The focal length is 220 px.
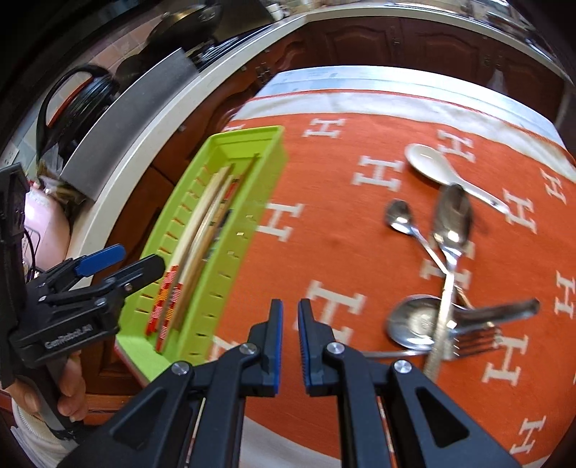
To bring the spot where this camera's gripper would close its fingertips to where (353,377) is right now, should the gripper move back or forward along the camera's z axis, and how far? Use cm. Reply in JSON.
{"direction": "back", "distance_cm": 6.8}

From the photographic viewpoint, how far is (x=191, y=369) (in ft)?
0.205

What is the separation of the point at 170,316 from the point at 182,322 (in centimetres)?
1.8

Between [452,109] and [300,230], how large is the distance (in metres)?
0.294

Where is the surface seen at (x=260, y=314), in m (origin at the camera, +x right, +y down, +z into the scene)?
(-0.025, 0.060, 0.193)

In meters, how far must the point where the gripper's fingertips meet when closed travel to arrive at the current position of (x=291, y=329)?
0.059

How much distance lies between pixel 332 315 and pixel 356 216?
0.093 meters

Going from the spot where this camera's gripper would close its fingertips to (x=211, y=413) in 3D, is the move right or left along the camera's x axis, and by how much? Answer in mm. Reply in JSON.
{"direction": "left", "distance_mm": 22}

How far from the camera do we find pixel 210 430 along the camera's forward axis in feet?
0.131

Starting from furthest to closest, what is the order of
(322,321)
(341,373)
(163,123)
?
(163,123)
(322,321)
(341,373)

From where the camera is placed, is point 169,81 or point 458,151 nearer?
point 458,151

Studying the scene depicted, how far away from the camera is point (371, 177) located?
20.9 centimetres

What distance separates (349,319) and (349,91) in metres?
0.341

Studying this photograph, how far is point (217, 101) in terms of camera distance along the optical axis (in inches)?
15.15

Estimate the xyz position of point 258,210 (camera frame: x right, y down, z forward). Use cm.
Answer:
(-3.1, -3.9, 22.6)

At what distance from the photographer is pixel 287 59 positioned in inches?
20.40

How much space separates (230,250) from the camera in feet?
0.647

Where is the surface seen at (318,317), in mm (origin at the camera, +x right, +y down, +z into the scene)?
(25, 57, 175)

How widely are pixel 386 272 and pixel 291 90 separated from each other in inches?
15.04

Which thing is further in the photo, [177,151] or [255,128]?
[177,151]

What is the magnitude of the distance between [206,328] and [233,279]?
56mm

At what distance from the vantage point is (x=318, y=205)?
0.218 metres

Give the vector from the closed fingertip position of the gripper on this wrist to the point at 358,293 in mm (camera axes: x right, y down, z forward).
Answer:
(56, 0, 42)

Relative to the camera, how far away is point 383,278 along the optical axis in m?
0.169

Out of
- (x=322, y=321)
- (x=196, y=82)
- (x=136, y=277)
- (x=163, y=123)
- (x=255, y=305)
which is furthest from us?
(x=196, y=82)

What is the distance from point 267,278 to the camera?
0.205m

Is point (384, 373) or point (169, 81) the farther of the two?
point (169, 81)
